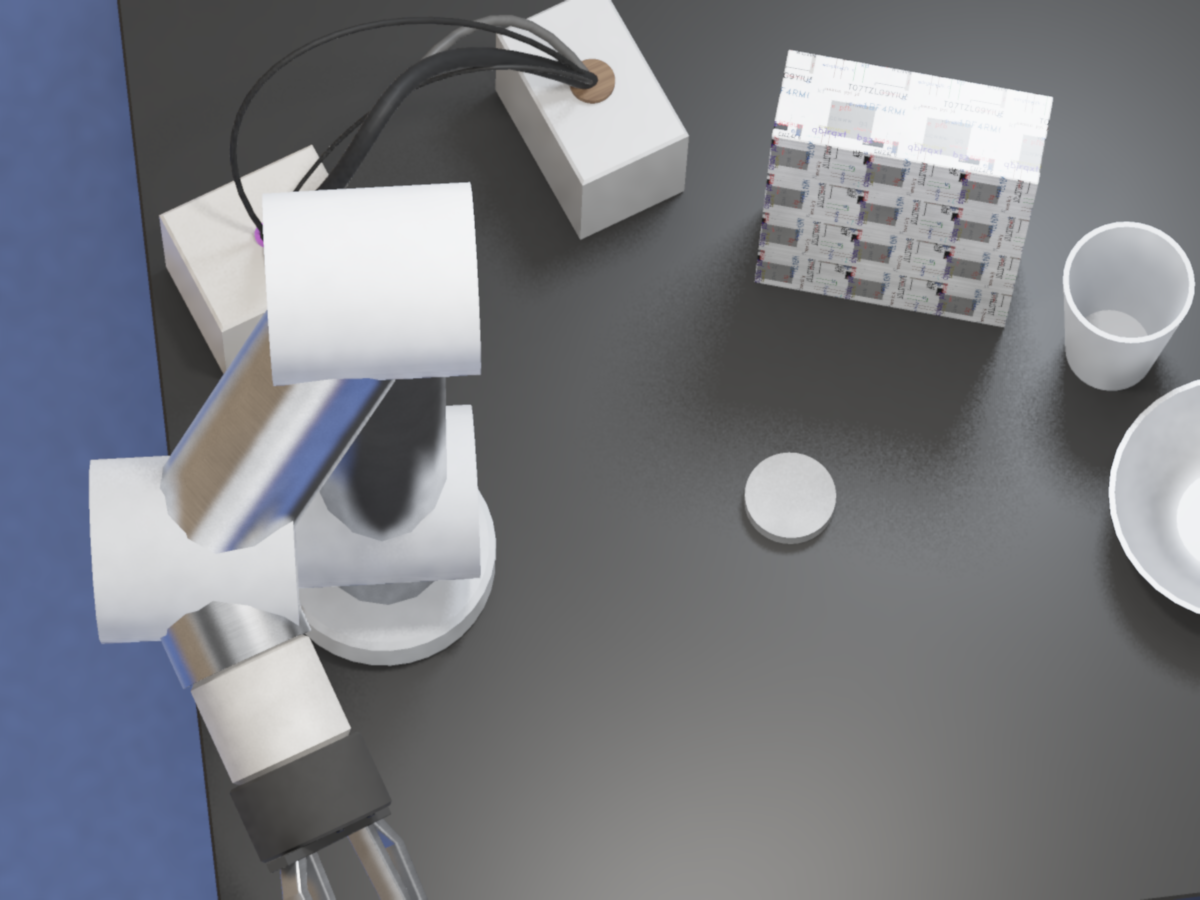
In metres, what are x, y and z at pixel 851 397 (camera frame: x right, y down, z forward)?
(0.157, -0.033, 3.378)

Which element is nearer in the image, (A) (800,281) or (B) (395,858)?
(B) (395,858)

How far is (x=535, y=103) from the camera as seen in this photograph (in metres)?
3.355

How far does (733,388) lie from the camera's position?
3379mm

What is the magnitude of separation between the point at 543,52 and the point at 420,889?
0.574m

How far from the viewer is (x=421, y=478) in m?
3.114

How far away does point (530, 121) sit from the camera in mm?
3392

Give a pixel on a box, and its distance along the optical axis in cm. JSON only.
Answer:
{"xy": [900, 188], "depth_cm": 323.4}

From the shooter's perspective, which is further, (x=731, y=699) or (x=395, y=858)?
(x=731, y=699)

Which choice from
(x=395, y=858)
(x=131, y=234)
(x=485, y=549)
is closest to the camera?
(x=395, y=858)

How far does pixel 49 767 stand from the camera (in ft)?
13.436

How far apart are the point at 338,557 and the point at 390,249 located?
354 millimetres

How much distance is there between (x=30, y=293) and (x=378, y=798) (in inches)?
50.89

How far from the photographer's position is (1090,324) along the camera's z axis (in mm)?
3283

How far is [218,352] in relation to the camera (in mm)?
3352

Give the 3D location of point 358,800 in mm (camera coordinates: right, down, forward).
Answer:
(-134, 195, 3014)

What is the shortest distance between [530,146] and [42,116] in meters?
0.956

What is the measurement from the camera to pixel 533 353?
3385 mm
